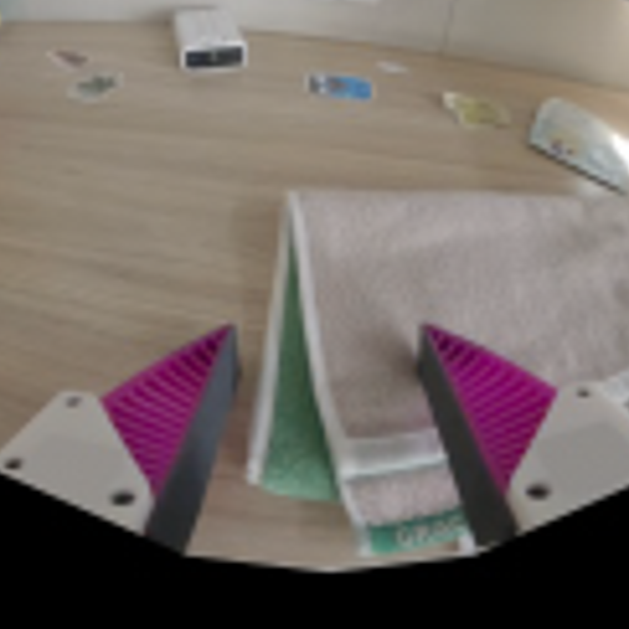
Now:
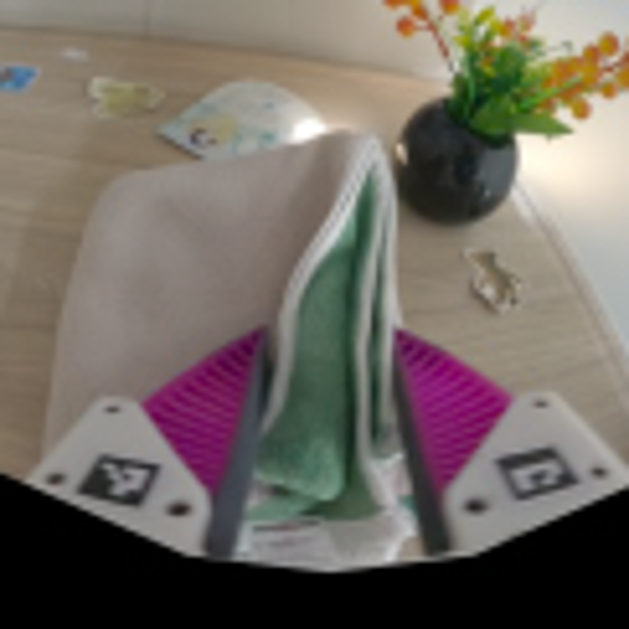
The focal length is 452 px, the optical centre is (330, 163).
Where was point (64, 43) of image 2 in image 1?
[373, 56]
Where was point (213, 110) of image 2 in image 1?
[552, 124]
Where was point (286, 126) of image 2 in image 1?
[608, 140]
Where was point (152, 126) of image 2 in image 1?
[518, 137]
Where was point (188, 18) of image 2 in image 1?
[482, 39]
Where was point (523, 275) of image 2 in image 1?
out of view
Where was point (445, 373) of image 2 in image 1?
on the gripper
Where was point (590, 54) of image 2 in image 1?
out of view
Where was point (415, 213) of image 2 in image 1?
out of view
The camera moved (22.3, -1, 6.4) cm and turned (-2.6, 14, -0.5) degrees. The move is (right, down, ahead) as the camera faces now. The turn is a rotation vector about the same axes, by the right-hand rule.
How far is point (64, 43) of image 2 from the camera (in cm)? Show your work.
In image 1: (373, 56)
Lens distortion: too large to triangulate
Estimated depth ~ 42.4 cm
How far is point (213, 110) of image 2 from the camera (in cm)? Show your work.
In image 1: (552, 124)
Lens distortion: too large to triangulate
Estimated depth ~ 39.5 cm
